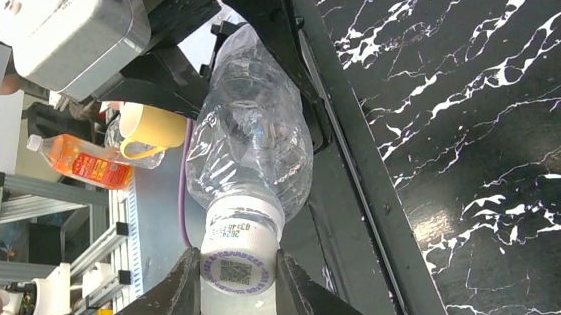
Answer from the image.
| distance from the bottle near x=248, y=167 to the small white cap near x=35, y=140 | 73.1 centimetres |
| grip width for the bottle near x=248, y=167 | 5.8 centimetres |
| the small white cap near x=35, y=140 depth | 76.0 centimetres |
